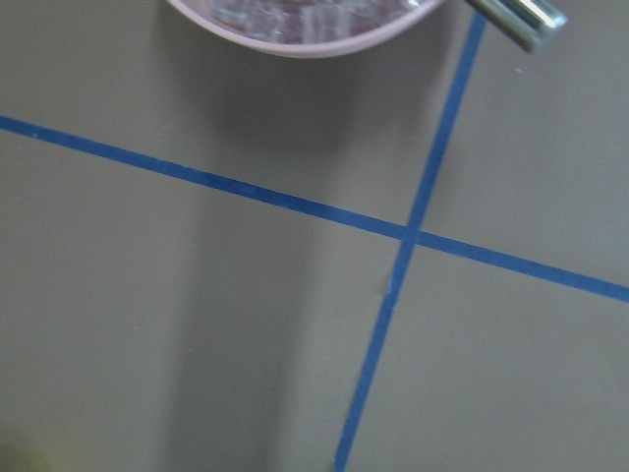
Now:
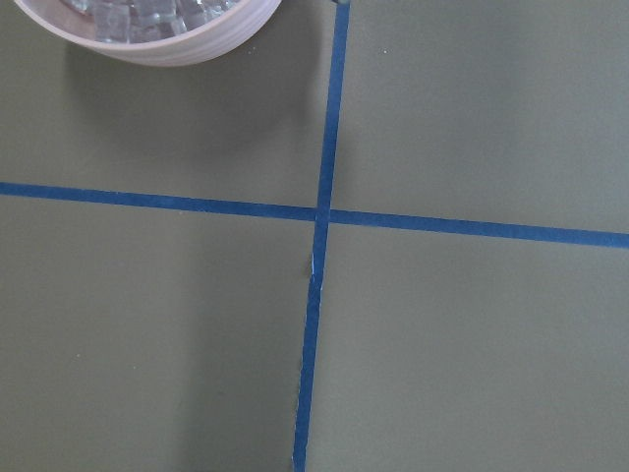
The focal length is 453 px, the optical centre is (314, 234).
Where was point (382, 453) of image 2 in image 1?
[422, 471]
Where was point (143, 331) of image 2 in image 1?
[205, 317]
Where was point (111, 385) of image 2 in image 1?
[165, 362]
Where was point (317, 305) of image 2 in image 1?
[387, 324]
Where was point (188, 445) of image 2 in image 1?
[234, 430]
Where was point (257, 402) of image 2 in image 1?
[309, 404]
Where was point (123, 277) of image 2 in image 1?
[191, 259]
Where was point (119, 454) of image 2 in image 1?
[165, 426]
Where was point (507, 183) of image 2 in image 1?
[610, 239]
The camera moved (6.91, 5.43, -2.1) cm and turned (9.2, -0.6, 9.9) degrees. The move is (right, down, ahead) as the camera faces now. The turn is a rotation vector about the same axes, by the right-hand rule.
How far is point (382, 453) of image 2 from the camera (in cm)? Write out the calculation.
Same point in image 1: (422, 471)
Lens distortion: small
With the camera's turn undone = (422, 471) rotated by (-9.2, 0.6, -9.9) degrees = (488, 548)
Parallax in x = 488 - 382 = 106 px
Pixels from centre = 488 - 314 = 174 px
Depth = (focal length * move right - pixels from centre * move ahead) / parallax = (453 * 6.91 - 174 * (-2.1)) / 106 = (3130.23 - (-365.4)) / 106 = 3495.63 / 106 = 33.0 cm
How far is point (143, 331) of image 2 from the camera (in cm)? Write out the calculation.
Same point in image 1: (205, 317)
Lens distortion: small
With the camera's turn undone = (205, 317) rotated by (-9.2, 0.6, -9.9) degrees = (228, 413)
Parallax in x = 228 - 143 = 85 px
Pixels from centre = 228 - 314 = -86 px
Depth = (focal length * move right - pixels from centre * move ahead) / parallax = (453 * 6.91 - (-86) * (-2.1)) / 85 = (3130.23 - 180.6) / 85 = 2949.63 / 85 = 34.7 cm
